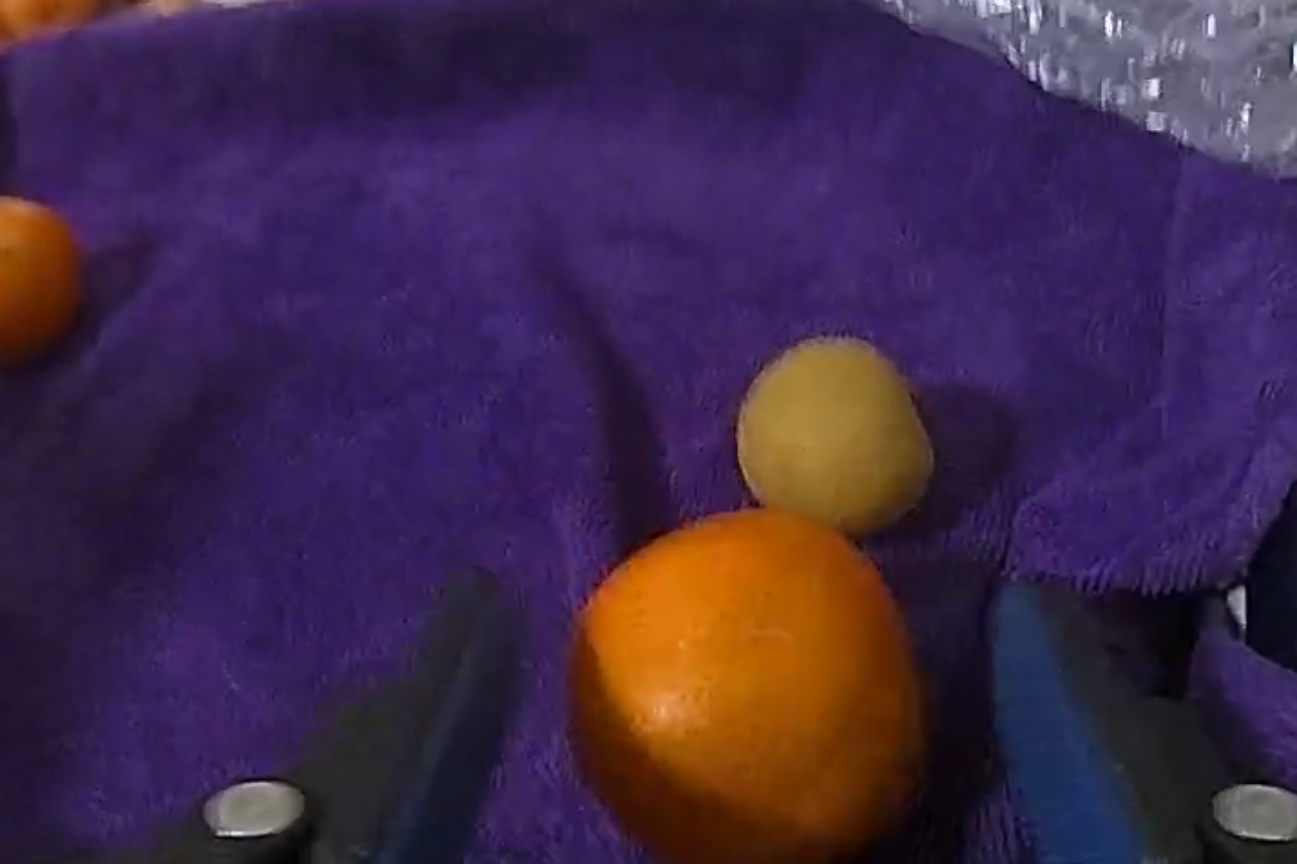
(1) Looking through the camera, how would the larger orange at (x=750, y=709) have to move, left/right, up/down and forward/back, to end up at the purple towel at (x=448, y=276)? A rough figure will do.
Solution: Left 6 cm, then up 4 cm, then forward 12 cm.
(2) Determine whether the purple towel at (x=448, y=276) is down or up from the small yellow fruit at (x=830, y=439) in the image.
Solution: Up.
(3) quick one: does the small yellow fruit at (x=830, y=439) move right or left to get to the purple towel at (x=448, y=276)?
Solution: Left.
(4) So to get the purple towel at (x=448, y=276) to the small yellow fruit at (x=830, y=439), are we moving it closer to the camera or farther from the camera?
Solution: Closer.
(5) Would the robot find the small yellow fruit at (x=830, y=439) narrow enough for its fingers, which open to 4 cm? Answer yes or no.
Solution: Yes.
